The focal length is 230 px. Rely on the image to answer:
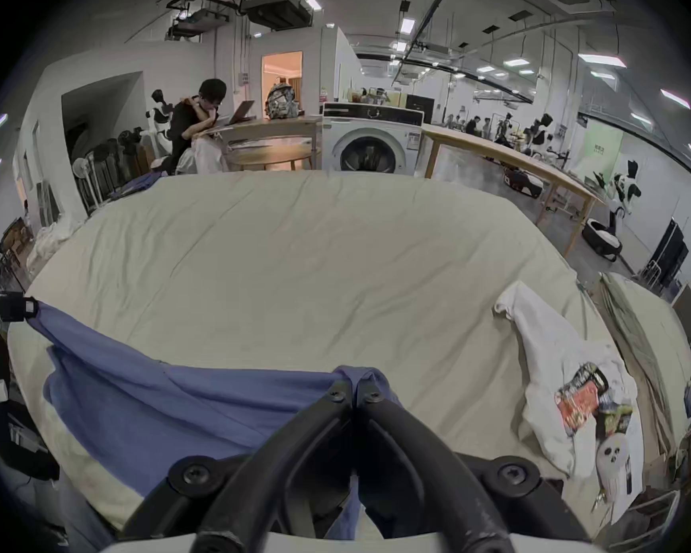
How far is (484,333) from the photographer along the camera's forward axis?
30.8 centimetres

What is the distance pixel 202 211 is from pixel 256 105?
148.6 centimetres

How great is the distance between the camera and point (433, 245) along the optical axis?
47.4 centimetres

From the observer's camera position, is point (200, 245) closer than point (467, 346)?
No

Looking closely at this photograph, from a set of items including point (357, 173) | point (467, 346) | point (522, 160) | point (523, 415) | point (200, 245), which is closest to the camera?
point (523, 415)

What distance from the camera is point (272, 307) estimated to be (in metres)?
0.342

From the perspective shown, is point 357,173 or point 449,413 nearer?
point 449,413

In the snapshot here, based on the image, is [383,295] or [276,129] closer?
[383,295]

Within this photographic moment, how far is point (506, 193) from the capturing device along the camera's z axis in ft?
10.128

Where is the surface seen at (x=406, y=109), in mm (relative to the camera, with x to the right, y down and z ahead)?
(343, -964, 1046)

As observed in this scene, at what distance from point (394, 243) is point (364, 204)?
19.2 cm

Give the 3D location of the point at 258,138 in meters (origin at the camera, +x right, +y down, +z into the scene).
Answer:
(-0.631, -0.995, 1.367)

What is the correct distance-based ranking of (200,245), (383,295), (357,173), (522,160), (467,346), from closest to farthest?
(467,346) → (383,295) → (200,245) → (357,173) → (522,160)

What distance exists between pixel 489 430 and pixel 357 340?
0.724ft

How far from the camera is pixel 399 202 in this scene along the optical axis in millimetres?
626

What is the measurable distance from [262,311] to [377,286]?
0.636 feet

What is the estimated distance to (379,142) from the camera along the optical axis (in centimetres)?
120.6

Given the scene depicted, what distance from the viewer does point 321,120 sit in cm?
118.3

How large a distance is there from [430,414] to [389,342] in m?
0.113

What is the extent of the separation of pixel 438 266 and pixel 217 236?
19.39 inches

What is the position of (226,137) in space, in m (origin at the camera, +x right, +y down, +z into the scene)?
(-0.885, -1.027, 1.326)

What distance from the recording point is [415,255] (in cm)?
44.5

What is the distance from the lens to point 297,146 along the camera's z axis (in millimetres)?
1693
